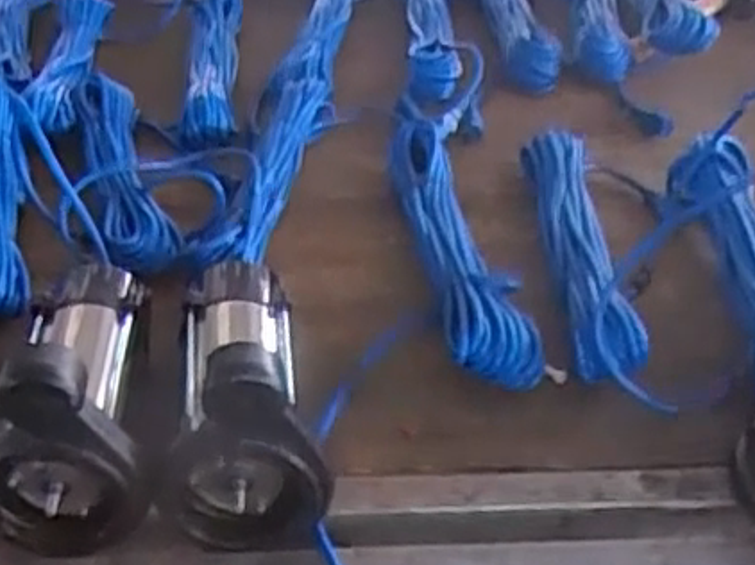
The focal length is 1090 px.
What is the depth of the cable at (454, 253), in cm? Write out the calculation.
Endpoints: (399, 117), (518, 390)
True span ~ 28.0 cm
Span in pixels = sqrt((518 - 399)**2 + (390 - 117)**2) = 298 px
Distance from the camera = focal length * true span / span in pixels = 1090 * 28.0 / 298 = 102.4 cm
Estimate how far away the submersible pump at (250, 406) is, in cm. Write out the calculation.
Endpoints: (265, 265), (234, 550)
True span ~ 21.6 cm
Span in pixels = sqrt((265 - 234)**2 + (550 - 265)**2) = 287 px
Distance from the camera = focal length * true span / span in pixels = 1090 * 21.6 / 287 = 82.0 cm
